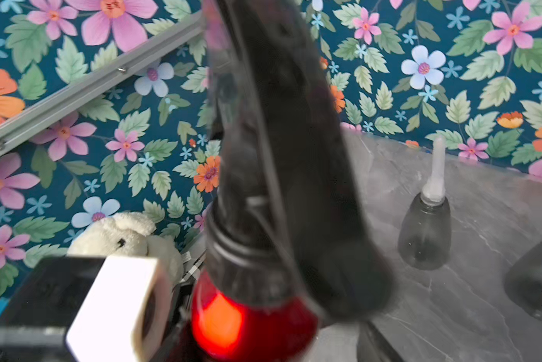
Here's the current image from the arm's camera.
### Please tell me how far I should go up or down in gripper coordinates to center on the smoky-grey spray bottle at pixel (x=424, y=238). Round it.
17cm down

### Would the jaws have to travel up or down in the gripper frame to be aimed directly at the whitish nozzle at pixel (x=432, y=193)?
down

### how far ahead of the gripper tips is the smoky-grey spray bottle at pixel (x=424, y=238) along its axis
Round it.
roughly 29cm

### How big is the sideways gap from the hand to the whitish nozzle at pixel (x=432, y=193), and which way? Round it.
23cm to the right

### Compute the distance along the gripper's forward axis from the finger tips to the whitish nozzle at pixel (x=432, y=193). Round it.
roughly 27cm

